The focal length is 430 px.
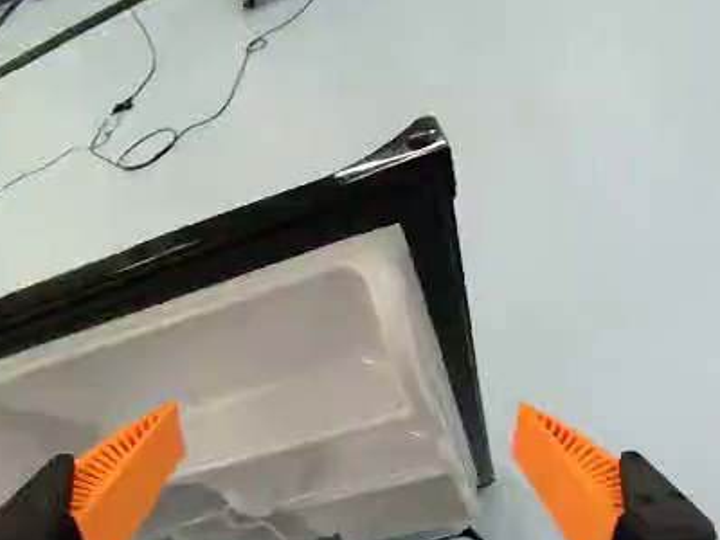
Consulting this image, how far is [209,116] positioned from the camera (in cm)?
211.7

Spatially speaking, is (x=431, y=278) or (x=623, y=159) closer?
(x=431, y=278)

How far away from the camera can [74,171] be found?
2.202 metres

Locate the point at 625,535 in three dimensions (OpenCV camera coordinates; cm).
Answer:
(7.0, 7.0, 10.6)

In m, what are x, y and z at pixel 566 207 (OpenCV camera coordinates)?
(0.561, -0.164, 1.207)

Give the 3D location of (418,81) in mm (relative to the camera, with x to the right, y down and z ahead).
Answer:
(228, -730, 1785)

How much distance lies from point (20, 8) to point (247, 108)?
487.5cm

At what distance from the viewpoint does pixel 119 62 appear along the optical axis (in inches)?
115.56

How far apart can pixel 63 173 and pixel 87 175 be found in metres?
0.200

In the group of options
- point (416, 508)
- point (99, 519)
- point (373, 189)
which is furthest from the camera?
point (416, 508)

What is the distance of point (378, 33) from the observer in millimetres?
2116

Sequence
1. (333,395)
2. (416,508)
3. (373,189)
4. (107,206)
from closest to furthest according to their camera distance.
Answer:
1. (373,189)
2. (333,395)
3. (416,508)
4. (107,206)

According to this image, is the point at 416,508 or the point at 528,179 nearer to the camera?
the point at 416,508

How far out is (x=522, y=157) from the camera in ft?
4.504

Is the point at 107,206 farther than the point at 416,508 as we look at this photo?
Yes

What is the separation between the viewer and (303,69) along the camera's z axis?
6.953ft

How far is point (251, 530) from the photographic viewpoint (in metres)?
0.502

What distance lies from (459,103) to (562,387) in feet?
3.649

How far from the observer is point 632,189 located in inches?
46.65

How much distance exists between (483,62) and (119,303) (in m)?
1.794

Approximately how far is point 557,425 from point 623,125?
1.462 metres

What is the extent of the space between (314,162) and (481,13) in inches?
39.84

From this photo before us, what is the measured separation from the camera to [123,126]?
91.72 inches
